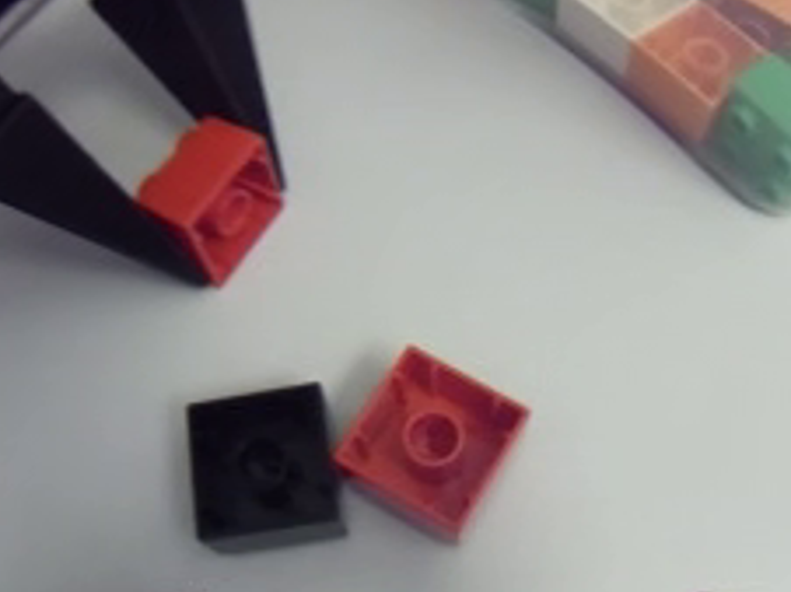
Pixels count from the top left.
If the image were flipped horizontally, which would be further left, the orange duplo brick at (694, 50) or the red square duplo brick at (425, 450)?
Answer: the orange duplo brick
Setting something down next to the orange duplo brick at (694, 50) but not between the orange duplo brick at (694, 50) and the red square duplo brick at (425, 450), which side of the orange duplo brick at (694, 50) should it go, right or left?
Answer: right
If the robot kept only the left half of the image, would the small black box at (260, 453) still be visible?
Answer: yes
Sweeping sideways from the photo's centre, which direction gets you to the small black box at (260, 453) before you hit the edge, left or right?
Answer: left
